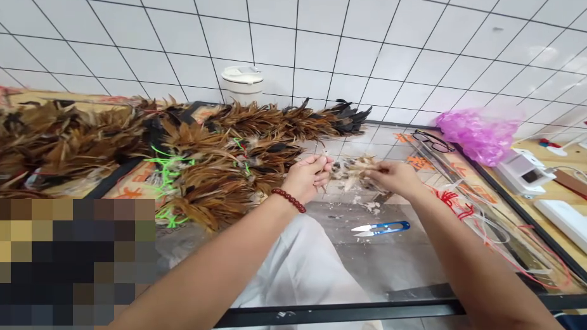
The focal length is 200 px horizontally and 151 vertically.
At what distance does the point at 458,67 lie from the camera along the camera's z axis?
44.7 cm

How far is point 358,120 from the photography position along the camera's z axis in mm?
505

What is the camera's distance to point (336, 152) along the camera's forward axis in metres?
0.821

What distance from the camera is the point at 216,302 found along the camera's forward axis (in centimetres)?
21.2

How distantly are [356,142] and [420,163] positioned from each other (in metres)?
0.308

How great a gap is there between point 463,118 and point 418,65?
276mm

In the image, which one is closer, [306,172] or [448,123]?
[306,172]

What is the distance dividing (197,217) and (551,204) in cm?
70.4

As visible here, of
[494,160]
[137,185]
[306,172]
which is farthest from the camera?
[494,160]

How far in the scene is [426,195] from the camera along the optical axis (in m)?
0.288

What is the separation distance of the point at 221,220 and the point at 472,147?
2.113 ft

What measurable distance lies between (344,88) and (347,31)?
0.531ft

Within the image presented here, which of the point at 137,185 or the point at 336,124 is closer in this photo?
the point at 137,185

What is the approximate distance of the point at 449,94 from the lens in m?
0.516

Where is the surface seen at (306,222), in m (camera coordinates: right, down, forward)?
(0.033, 0.173, 0.465)

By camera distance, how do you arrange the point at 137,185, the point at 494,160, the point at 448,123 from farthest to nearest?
the point at 448,123
the point at 494,160
the point at 137,185

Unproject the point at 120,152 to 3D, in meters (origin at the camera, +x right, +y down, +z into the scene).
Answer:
(-0.315, -0.033, 0.431)

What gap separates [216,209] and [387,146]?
0.656 meters

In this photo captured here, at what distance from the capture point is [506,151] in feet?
1.410

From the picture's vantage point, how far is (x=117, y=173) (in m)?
0.415

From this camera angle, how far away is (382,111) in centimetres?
59.5

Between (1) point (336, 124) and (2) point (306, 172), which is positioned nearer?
(2) point (306, 172)

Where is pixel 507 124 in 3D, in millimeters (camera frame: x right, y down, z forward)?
(579, -147, 451)
